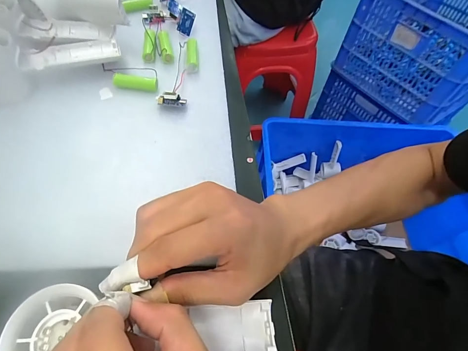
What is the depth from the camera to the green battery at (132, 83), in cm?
33.3
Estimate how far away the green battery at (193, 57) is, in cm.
36.2
